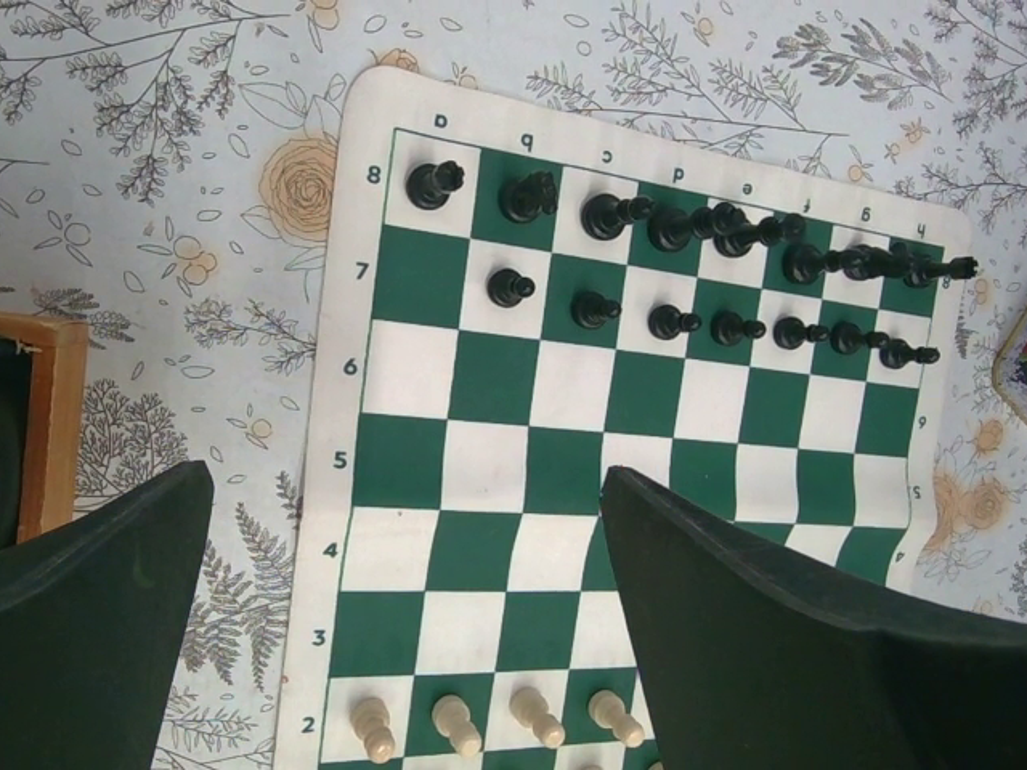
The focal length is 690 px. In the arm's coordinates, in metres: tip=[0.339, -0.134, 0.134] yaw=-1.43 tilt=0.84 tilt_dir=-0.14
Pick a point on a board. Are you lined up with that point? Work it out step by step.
Board: at (483, 401)
Going straight down, the gripper lands at: (315, 416)
Gap right in the image ≈ 0.070 m
Gap up in the image ≈ 0.004 m
Image right, in the arm's axes = (cos(yaw), sin(yaw)) = (cos(-1.43), sin(-1.43)) = (0.140, -0.990)
Image up, in the arm's axes = (-sin(yaw), cos(yaw)) = (0.990, 0.140)
Move = gap right × image right + gap up × image up = 0.070 × (0.140, -0.990) + 0.004 × (0.990, 0.140) = (0.014, -0.069) m
Goal = tip + move = (0.339, -0.134) + (0.014, -0.069) = (0.353, -0.203) m
Length of the move = √(0.014² + (-0.069)²) = 0.070 m
Lined up (within 0.02 m)? 0.070 ≥ 0.02, so no
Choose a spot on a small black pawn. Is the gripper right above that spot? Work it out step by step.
Small black pawn: at (668, 321)
Going straight down, the gripper lands at: (315, 416)
Gap right in the image ≈ 0.153 m
Gap up in the image ≈ 0.039 m
Image right, in the arm's axes = (cos(yaw), sin(yaw)) = (cos(-1.43), sin(-1.43)) = (0.140, -0.990)
Image up, in the arm's axes = (-sin(yaw), cos(yaw)) = (0.990, 0.140)
Move = gap right × image right + gap up × image up = 0.153 × (0.140, -0.990) + 0.039 × (0.990, 0.140) = (0.060, -0.146) m
Goal = tip + move = (0.339, -0.134) + (0.060, -0.146) = (0.399, -0.280) m
Length of the move = √(0.060² + (-0.146)²) = 0.158 m
Lined up (within 0.02 m)? 0.158 ≥ 0.02, so no
